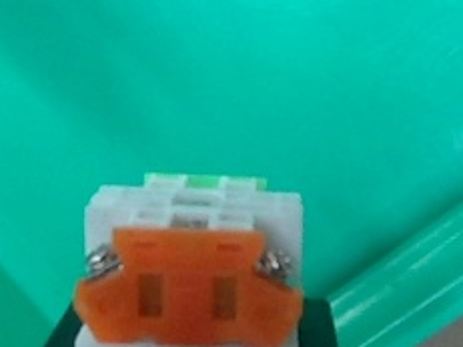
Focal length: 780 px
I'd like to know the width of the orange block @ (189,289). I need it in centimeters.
Best guess: 1.8 centimeters.
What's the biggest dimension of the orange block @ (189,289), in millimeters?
35 millimeters, roughly.
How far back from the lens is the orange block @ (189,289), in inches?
Around 4.9 inches.
